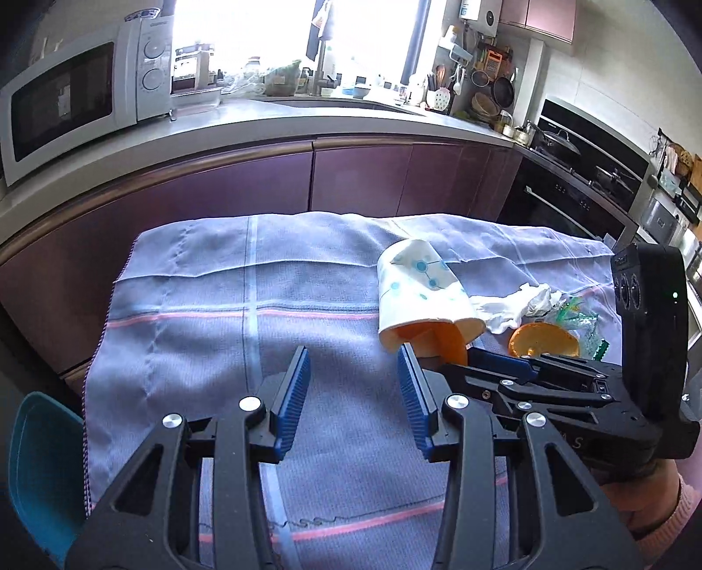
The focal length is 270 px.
Input: Which sits further from the lens, the surface at (566, 265) or the surface at (443, 304)? Answer in JSON.
Output: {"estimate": "surface at (566, 265)"}
Input: Distance from camera: which is greater, the surface at (452, 282) or the surface at (150, 449)? Answer in JSON.
Output: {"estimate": "surface at (452, 282)"}
Input: What depth would a depth sensor at the camera report for the surface at (431, 147) in metres? Answer in JSON.
Output: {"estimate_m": 0.744}
Input: How far is the surface at (359, 211) from where the picture was taken in metres? Answer in JSON.
Output: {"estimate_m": 0.696}
Input: How far does the surface at (463, 358) lie from the point of view of this shot in metres? Answer in JSON.
Output: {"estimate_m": 0.173}
